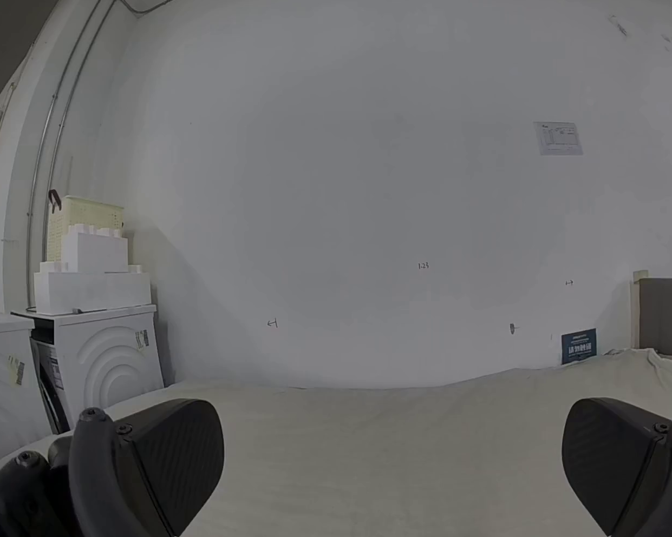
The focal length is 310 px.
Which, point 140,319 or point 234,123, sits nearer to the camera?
point 140,319

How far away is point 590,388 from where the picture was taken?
67.9 centimetres

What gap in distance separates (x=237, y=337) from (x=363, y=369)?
57.5cm

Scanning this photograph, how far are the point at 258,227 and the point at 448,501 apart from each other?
47.24 inches

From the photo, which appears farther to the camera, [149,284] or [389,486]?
[149,284]

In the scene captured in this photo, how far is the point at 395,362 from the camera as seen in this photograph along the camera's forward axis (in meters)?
1.163

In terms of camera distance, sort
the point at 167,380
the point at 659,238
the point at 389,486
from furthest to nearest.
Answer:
the point at 167,380 > the point at 659,238 > the point at 389,486

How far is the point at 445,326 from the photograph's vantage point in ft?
3.673

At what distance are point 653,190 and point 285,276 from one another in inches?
70.22

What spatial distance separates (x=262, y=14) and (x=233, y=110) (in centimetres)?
67.5

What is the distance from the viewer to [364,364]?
3.916 ft

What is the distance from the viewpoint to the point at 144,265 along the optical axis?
1.505 metres

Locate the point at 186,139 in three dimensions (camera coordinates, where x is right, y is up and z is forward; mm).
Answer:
(-827, 666, 1448)

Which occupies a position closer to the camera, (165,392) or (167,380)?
(165,392)

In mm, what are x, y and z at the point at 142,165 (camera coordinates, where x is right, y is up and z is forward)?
(-1168, 573, 1537)

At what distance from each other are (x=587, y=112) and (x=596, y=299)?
2.885 feet

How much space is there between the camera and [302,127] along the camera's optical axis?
1278 millimetres

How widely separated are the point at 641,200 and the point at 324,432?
1.615m

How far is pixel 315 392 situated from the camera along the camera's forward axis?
1.119m

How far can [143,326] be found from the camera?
4.076 feet

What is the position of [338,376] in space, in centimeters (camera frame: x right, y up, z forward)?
(0.1, -44.4, 121.8)

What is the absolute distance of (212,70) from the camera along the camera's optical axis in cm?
143.2

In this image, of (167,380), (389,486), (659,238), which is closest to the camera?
(389,486)
